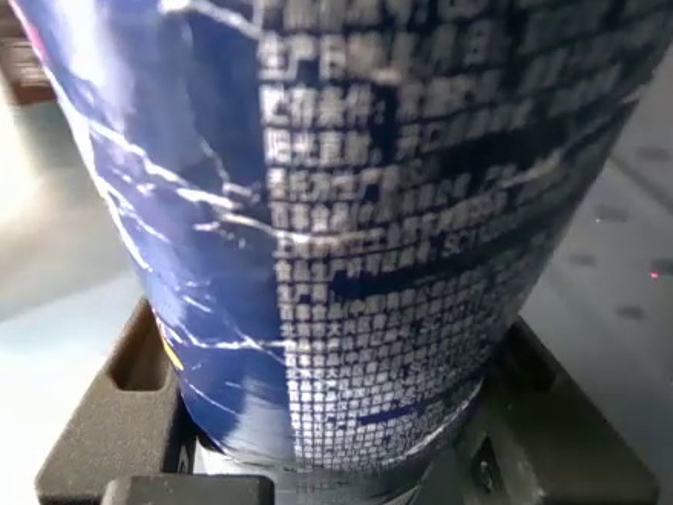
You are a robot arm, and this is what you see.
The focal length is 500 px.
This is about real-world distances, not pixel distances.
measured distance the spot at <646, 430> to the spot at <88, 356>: 210 millimetres
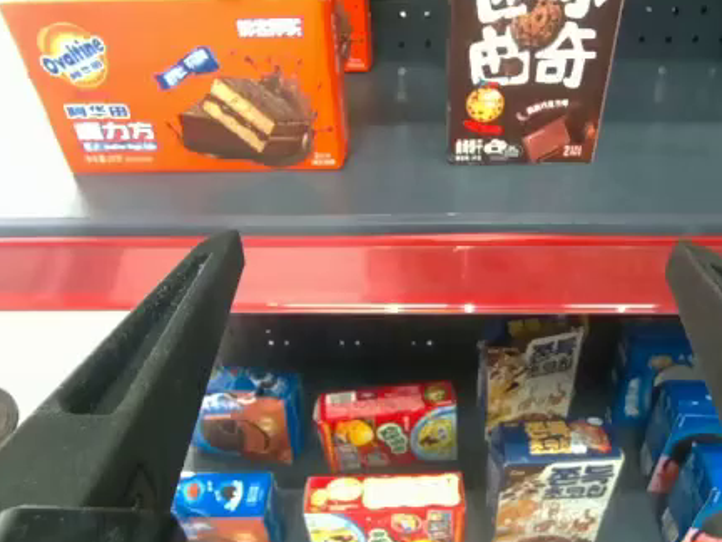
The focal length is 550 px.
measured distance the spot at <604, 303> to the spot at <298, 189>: 181 millimetres
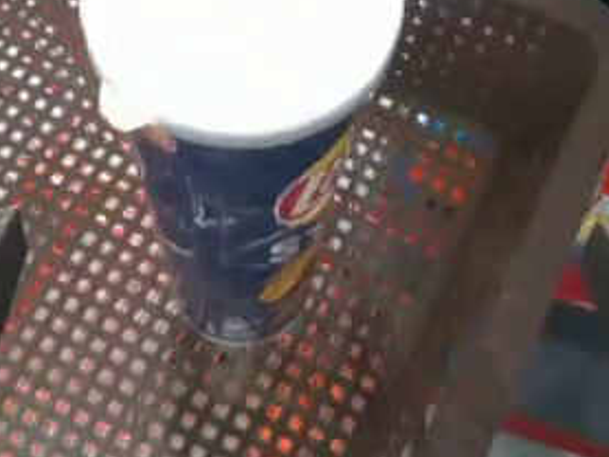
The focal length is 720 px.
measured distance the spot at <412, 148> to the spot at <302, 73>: 224 millimetres
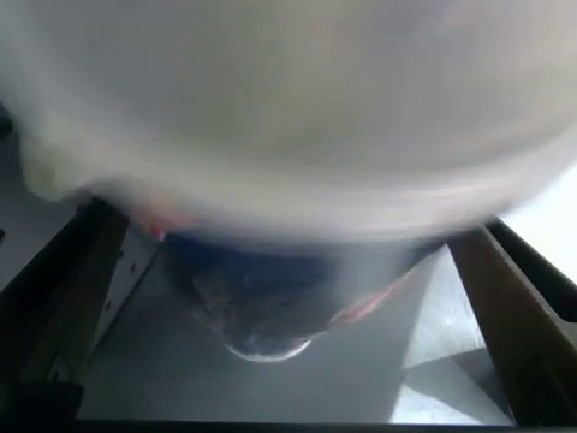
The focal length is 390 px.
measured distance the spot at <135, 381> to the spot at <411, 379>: 147 millimetres
